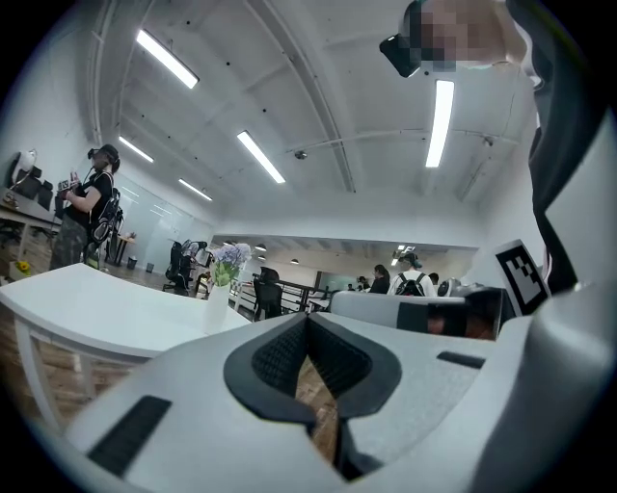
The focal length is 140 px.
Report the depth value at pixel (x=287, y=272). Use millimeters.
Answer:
~5791 millimeters.
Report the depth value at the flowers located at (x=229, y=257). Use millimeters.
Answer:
~468 millimeters.
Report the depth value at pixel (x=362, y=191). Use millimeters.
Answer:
~3383 millimeters.
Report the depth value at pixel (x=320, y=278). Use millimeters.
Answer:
~5676 millimeters.
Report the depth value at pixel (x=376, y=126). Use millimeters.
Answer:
~1868 millimeters.
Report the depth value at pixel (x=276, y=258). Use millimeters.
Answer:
~6138 millimeters.
